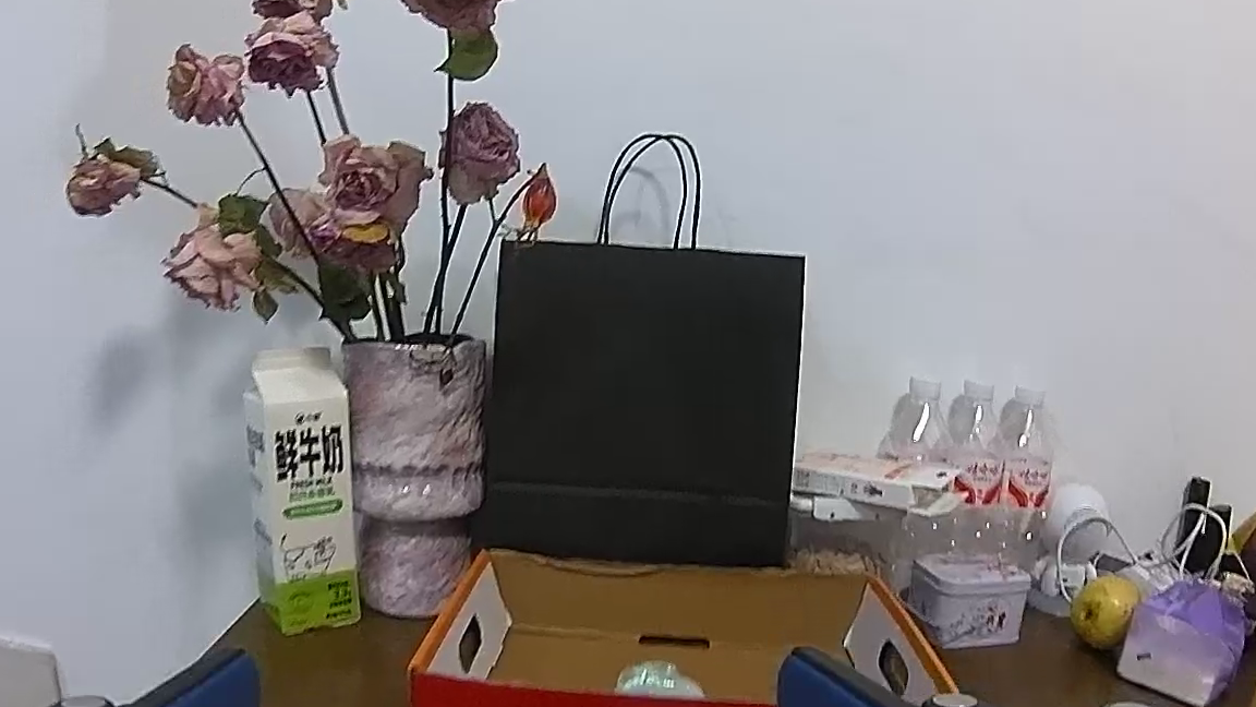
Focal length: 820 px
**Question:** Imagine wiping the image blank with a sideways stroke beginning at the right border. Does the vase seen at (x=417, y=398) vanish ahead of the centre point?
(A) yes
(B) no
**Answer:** B

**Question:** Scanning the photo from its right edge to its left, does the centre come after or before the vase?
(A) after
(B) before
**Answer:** B

